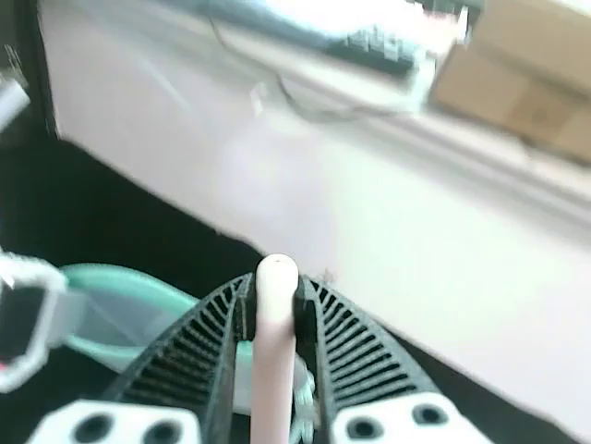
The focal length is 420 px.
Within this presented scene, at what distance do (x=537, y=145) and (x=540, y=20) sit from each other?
9.8 cm

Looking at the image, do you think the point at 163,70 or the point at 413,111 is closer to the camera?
the point at 413,111

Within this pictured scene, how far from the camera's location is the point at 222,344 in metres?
0.100

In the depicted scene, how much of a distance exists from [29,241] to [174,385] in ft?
1.835

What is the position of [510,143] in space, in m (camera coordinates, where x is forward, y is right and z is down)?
(0.340, 0.175, -0.058)

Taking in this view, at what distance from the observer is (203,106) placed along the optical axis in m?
0.513

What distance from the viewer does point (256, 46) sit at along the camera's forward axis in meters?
0.424

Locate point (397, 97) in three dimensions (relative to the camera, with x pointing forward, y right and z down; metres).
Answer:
(0.368, 0.091, -0.104)

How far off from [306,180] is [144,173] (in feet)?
0.933

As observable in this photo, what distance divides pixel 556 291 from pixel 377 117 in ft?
0.771

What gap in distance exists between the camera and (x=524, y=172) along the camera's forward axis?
0.339 m

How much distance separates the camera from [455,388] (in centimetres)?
47.6

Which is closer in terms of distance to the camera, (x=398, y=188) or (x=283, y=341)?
(x=283, y=341)

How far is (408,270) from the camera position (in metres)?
0.472

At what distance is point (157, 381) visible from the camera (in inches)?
3.42

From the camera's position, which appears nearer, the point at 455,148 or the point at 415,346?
the point at 455,148

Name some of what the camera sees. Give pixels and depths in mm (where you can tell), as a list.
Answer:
- pale pink stick (274, 362): 133 mm
- pouch (121, 310)

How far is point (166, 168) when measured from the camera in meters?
0.606
